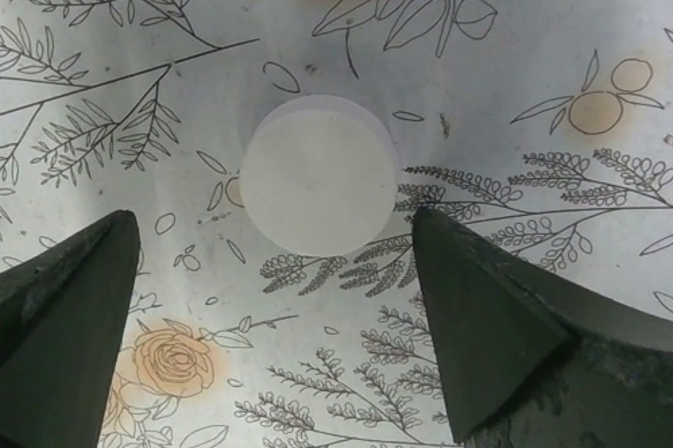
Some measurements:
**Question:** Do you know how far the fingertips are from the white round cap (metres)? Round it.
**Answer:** approx. 0.02 m

